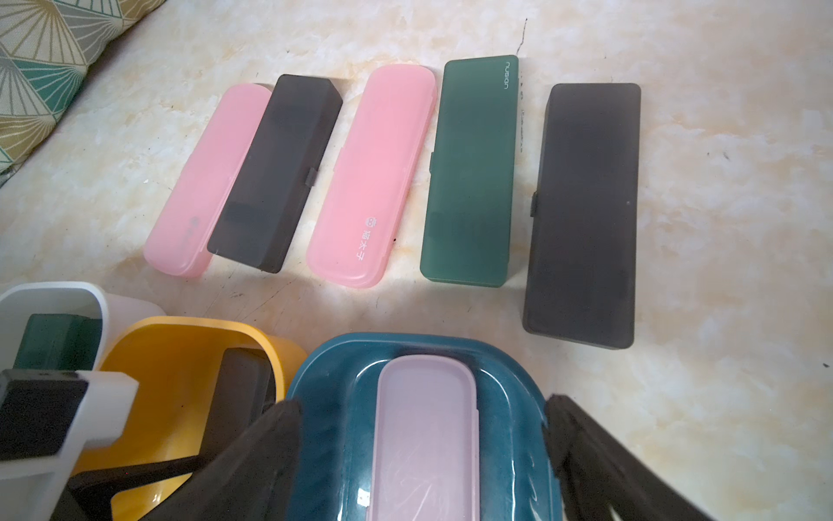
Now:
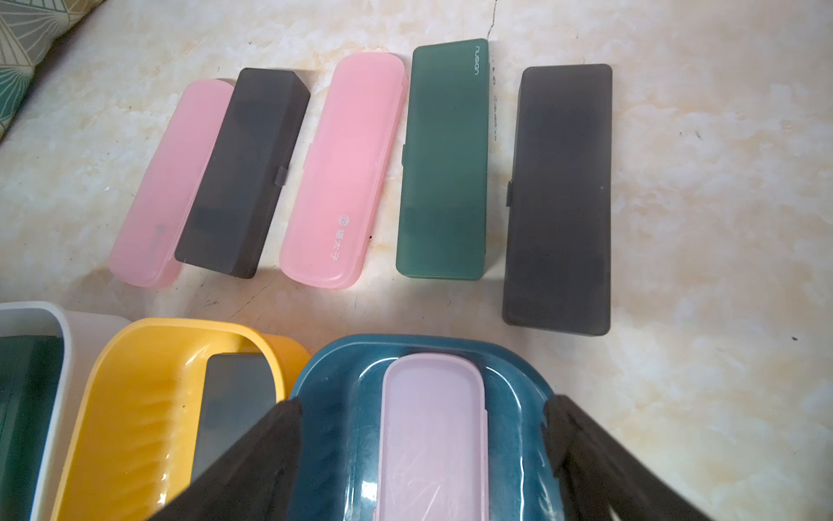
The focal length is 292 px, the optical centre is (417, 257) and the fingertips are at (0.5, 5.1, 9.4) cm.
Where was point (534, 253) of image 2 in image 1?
[557, 264]
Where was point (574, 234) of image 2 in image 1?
[599, 247]
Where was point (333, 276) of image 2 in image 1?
[358, 275]
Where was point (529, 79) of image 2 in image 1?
[557, 95]
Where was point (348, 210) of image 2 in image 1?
[375, 213]
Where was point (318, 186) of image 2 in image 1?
[347, 188]
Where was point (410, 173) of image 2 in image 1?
[437, 179]
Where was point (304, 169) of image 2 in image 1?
[334, 171]
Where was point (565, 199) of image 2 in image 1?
[590, 212]
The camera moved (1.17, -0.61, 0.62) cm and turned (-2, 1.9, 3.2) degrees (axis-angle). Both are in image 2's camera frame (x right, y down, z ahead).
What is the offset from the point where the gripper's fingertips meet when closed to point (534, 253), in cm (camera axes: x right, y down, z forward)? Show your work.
Match in image 1: (557, 264)
Lens distortion: small, but non-square pixels can throw off triangulation
Depth by eye ≈ 21.8 cm
Right of the camera = (x − centre x) × depth / focal length = (534 − 417) × 21.8 / 292 = 8.7 cm
Down from the camera = (y − centre y) × depth / focal length = (253 − 257) × 21.8 / 292 = -0.3 cm
From the fingertips = (right, down, depth) − fingertips = (8.7, -0.3, 21.8) − (0.5, 5.1, 9.4) = (8.2, -5.4, 12.4) cm
Between the fingers? no
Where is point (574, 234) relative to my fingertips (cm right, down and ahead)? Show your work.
Match in image 1: (599, 247)
Lens distortion: small
Corrected for the turn = (599, 247) rotated by (2, -1.9, -3.2) degrees = (585, 227)
Parallax in x = 585 − 574 = 11 px
Pixels from centre = 585 − 417 = 168 px
Depth = (focal length × move right − pixels from centre × move ahead) / parallax = (292 × 1.17 − 168 × 0.62) / 11 = (341.64 − 104.16) / 11 = 237.48 / 11 = 21.6 cm
Right of the camera = (x − centre x) × depth / focal length = (574 − 417) × 21.6 / 292 = 11.6 cm
Down from the camera = (y − centre y) × depth / focal length = (234 − 257) × 21.6 / 292 = -1.7 cm
From the fingertips = (right, down, depth) − fingertips = (11.6, -1.7, 21.6) − (0.5, 5.1, 9.4) = (11.1, -6.8, 12.2) cm
Between the fingers? no
